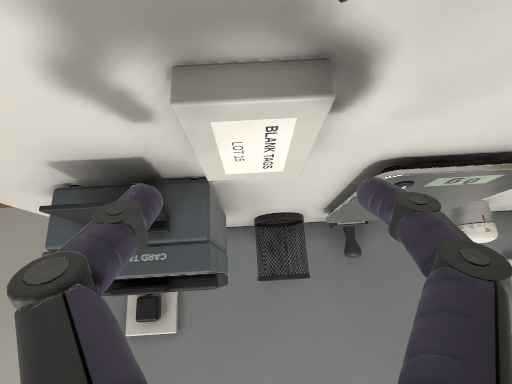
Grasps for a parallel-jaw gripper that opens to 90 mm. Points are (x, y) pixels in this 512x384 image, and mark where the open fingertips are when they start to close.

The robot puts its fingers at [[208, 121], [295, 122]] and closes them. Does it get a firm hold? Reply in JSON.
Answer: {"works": false, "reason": "too_narrow"}

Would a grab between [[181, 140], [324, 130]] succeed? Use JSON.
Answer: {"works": true}

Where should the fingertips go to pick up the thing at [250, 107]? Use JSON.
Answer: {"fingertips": [[176, 130], [328, 122]]}

